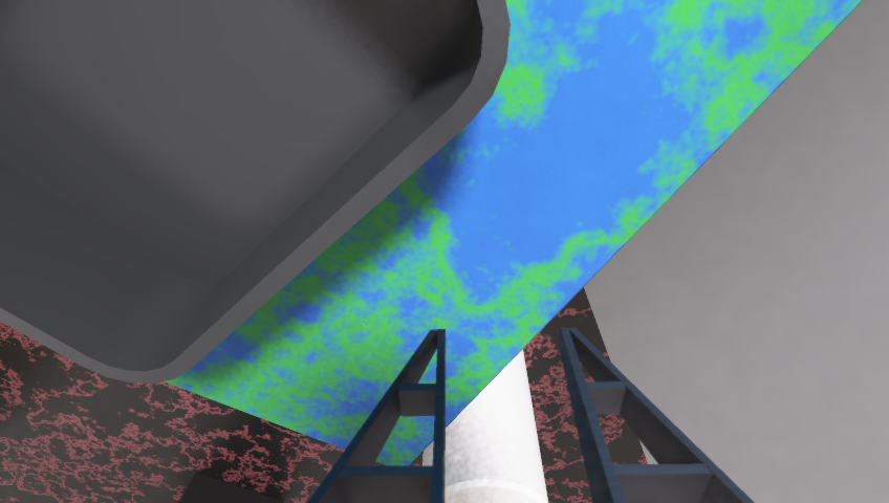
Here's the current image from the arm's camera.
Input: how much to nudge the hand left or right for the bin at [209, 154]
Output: 117 millimeters left, roughly.
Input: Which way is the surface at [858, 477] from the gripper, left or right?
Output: Right for the surface at [858, 477].
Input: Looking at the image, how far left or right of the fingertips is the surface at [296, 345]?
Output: Close to 98 millimeters left.
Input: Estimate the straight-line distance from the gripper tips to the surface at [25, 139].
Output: 230 millimeters away.
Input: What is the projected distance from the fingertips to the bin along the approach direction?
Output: I'd say 121 millimeters.
